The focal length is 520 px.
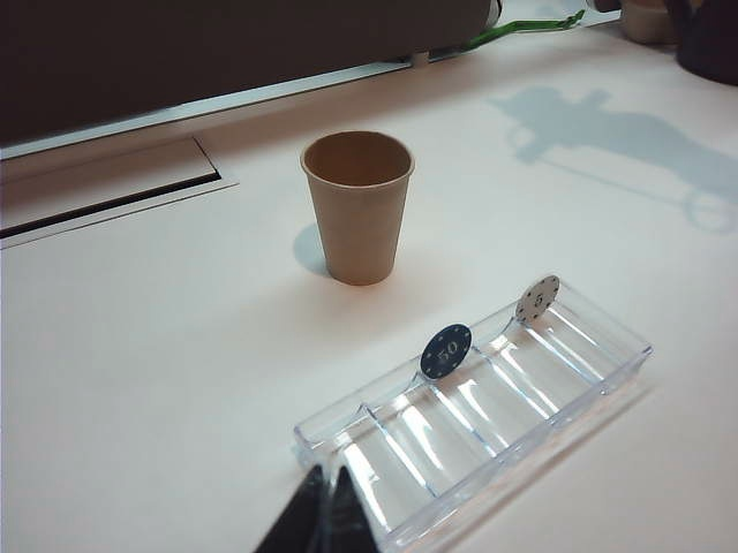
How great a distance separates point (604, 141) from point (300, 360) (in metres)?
0.405

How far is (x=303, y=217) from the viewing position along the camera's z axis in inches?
17.53

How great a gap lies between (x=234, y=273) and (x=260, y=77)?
292 millimetres

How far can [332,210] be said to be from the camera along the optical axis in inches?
12.96

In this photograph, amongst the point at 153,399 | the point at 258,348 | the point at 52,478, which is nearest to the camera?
the point at 52,478

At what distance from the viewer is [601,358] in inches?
13.21

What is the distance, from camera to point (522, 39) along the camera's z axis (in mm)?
764

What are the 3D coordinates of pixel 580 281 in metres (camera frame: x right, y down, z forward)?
(0.150, 0.003, 0.390)

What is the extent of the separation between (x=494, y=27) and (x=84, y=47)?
0.553m

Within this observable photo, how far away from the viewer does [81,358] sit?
33.3 cm

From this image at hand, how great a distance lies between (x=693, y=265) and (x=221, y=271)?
0.359 meters

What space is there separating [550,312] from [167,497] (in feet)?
0.860

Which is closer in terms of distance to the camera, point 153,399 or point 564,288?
point 153,399

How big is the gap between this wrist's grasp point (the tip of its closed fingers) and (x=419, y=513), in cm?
18.6

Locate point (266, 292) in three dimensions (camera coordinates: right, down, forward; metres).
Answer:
(-0.081, 0.010, 0.378)

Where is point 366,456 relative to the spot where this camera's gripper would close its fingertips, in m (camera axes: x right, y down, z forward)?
(0.002, 0.059, 0.188)

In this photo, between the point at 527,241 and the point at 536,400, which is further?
the point at 527,241

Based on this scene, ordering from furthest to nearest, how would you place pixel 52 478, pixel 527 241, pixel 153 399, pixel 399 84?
pixel 399 84
pixel 527 241
pixel 153 399
pixel 52 478

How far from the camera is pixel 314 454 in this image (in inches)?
11.13

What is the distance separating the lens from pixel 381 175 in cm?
37.5

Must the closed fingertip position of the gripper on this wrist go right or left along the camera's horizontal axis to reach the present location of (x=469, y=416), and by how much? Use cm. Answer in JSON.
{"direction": "right", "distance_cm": 6.2}

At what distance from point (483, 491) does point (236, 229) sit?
0.913ft

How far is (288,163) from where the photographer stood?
51.0 cm

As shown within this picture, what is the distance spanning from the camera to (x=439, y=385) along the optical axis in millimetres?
317

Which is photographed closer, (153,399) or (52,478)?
(52,478)

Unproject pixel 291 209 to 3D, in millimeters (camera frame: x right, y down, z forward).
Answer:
(-76, -60, 454)

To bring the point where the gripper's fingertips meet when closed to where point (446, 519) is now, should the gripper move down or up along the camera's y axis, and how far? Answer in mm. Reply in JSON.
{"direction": "down", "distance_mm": 82}
